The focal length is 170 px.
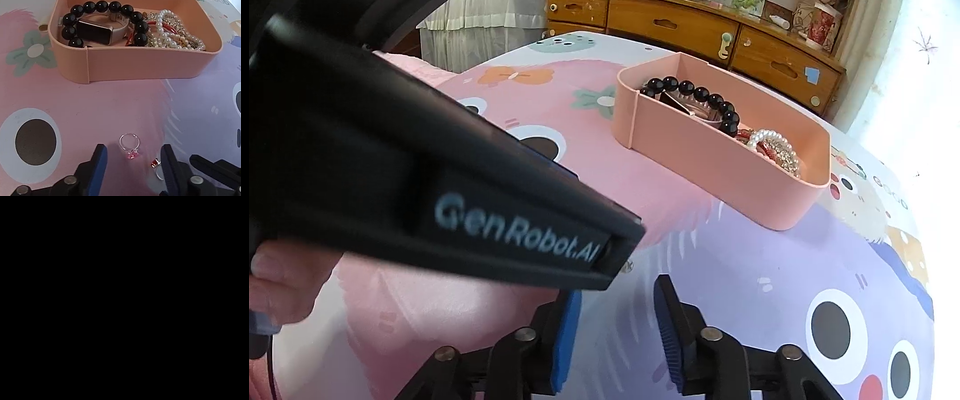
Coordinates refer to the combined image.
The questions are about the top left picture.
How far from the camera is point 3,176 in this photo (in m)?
0.11

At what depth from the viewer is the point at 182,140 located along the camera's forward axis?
0.15 meters

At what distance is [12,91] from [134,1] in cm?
19.7

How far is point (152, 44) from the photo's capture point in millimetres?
178

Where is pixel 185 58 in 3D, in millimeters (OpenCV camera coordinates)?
(61, -37, 145)

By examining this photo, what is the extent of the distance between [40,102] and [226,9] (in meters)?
0.41

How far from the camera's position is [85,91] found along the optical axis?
158 mm

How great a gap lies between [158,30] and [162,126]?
4.14 inches

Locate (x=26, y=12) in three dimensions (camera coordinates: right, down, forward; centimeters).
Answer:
(-14.8, -13.1, 20.4)

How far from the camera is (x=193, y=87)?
176 millimetres

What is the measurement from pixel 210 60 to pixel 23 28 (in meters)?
0.24

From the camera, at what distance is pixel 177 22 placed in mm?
202

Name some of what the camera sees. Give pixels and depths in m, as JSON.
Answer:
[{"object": "counter", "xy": [2, 73], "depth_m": 0.156}]

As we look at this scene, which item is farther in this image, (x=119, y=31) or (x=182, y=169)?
(x=119, y=31)

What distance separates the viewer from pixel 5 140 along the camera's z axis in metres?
0.13

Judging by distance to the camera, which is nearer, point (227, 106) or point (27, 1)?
point (227, 106)

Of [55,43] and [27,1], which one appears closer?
[55,43]

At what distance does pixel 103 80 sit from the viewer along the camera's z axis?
0.17m
